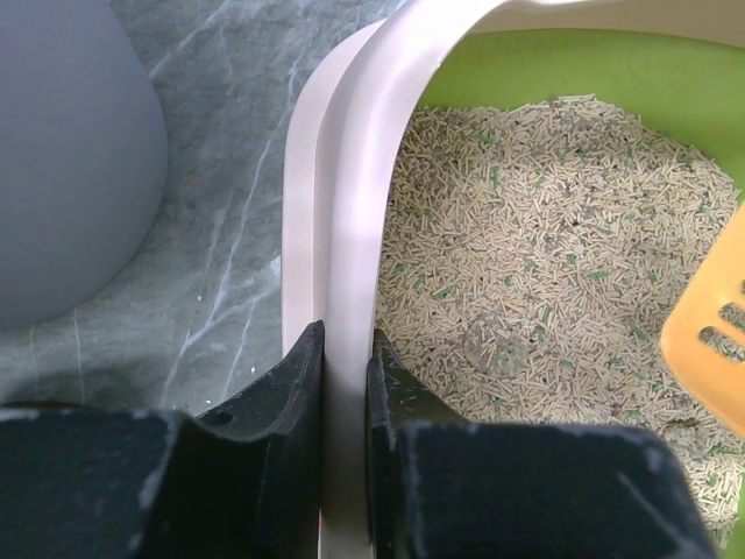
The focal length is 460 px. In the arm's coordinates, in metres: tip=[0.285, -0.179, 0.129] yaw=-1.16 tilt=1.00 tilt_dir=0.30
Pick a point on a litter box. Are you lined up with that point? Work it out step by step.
Litter box: pixel (660, 58)
Going straight down, the gripper lands at: (352, 336)
Gap right in the picture ≈ 0.160 m
Gap up in the picture ≈ 0.140 m
Picture right, in the arm's axes = (cos(yaw), sin(yaw)) = (cos(-1.16), sin(-1.16)) = (0.399, -0.917)
Picture up, in the arm's axes = (-sin(yaw), cos(yaw)) = (0.917, 0.399)
Move = gap right * picture right + gap up * picture up = 0.160 * (0.399, -0.917) + 0.140 * (0.917, 0.399) = (0.192, -0.091) m
Goal = tip + move = (0.285, -0.179) + (0.192, -0.091) = (0.477, -0.270) m
Distance to move = sqrt(0.192^2 + (-0.091)^2) = 0.212 m
Lined up (within 0.02 m)? 0.212 >= 0.02, so no
